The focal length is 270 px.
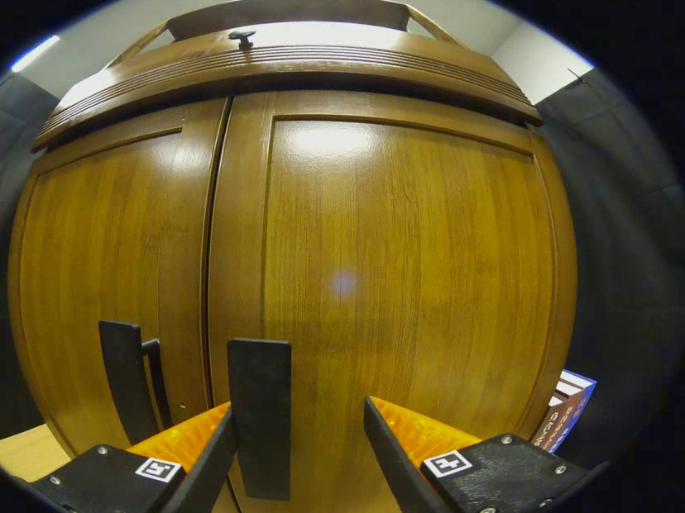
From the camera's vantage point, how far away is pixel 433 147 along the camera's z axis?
164 millimetres

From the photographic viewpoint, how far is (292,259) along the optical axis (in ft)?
0.486

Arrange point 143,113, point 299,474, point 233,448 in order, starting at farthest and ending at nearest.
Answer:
point 143,113 > point 299,474 > point 233,448

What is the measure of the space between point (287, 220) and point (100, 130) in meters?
0.229

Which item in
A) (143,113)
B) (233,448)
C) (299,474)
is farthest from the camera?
(143,113)

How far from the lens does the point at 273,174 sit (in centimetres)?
15.4

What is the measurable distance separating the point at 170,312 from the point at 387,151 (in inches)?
7.35

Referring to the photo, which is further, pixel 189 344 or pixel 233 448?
pixel 189 344

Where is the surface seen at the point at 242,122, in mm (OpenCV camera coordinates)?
(-65, -111, 157)

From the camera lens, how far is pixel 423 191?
159mm

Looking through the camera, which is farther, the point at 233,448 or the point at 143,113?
the point at 143,113

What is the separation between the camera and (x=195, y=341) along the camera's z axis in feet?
0.456

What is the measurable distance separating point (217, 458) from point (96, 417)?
0.646ft

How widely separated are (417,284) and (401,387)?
0.073 m

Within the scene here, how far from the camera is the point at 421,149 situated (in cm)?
16.3

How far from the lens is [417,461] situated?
64 mm

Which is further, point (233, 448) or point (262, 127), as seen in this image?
point (262, 127)

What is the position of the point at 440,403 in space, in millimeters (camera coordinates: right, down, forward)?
(72, 108, 144)

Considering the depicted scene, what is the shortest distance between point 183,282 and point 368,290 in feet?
0.377

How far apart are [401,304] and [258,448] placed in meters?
0.123

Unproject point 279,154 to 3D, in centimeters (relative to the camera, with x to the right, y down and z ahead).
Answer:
(-3.8, -7.6, 15.6)

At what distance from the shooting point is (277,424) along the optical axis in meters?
0.102

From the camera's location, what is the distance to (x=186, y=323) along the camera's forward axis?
0.460 ft
